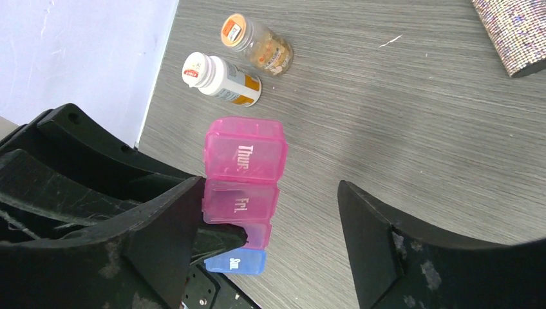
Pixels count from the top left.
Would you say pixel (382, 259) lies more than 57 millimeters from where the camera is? Yes.
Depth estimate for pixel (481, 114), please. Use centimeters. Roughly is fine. Relative to the camera, pixel (481, 114) sits at a depth of 25 centimeters.
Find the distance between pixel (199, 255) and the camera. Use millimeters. Pixel (199, 255) sits 167 millimeters from the camera.
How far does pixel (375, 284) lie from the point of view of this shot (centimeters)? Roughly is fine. In this image, the depth of pixel (375, 284) is roughly 10 centimeters.
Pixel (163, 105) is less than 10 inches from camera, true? No.
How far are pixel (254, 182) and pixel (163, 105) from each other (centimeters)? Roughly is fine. Measured in 3D, the distance from pixel (254, 182) to pixel (163, 105) is 46 centimeters.
